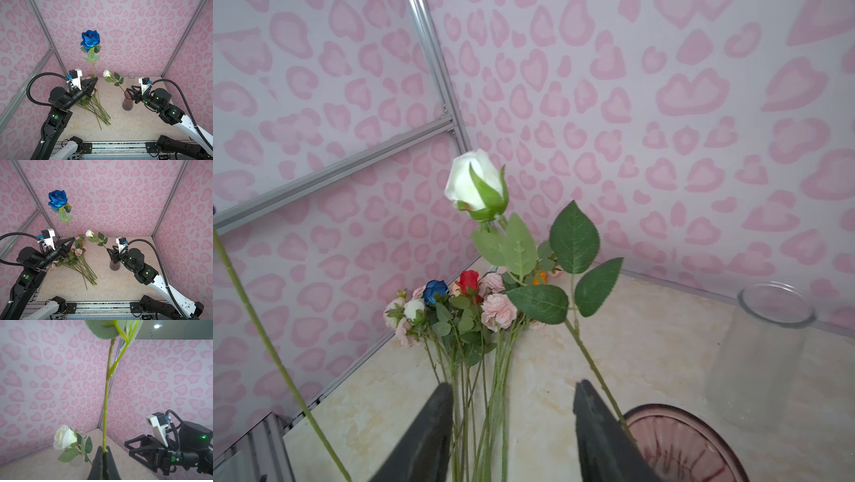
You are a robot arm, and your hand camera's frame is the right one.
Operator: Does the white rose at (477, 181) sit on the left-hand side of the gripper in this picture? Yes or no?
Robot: yes
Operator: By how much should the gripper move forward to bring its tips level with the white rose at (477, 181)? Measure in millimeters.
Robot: 159 millimeters
